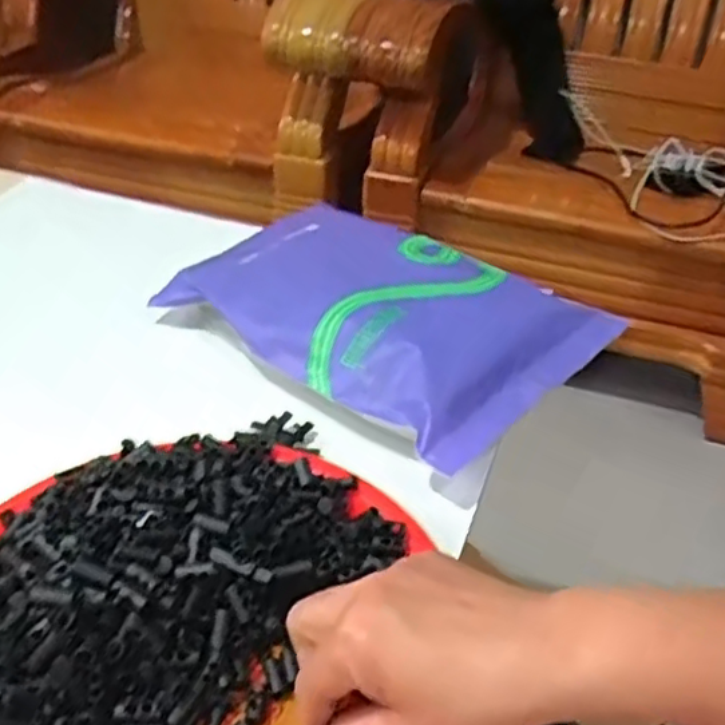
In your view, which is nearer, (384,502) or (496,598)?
(496,598)

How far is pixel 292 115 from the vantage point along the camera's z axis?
1.321 meters

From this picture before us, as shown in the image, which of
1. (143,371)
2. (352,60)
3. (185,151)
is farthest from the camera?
(185,151)

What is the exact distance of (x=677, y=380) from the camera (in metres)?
1.288

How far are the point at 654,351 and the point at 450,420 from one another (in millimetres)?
883

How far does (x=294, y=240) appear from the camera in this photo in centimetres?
64.1

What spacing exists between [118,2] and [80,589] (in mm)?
1741

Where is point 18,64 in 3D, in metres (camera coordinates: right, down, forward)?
(-0.750, -0.642, 1.865)

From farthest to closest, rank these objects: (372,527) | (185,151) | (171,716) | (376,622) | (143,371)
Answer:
(185,151)
(143,371)
(372,527)
(171,716)
(376,622)

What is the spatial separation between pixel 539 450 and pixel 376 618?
3.940 ft

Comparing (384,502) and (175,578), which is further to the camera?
(384,502)

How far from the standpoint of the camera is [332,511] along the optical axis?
1.384 ft

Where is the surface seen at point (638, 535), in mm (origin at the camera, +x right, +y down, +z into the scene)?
(529, 333, 1499)

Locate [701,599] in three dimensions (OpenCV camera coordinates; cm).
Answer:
(13.5, 9.5, 30.8)

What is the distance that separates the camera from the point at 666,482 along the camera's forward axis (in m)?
1.455

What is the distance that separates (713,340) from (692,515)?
40.5cm

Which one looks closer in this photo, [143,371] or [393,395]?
[393,395]

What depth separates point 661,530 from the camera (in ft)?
4.863

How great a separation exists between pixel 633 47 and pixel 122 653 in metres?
1.698

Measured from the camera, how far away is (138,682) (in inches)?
13.50

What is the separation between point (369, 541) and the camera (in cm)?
41.2

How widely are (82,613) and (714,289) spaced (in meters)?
1.101

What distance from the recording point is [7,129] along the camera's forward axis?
4.802 ft
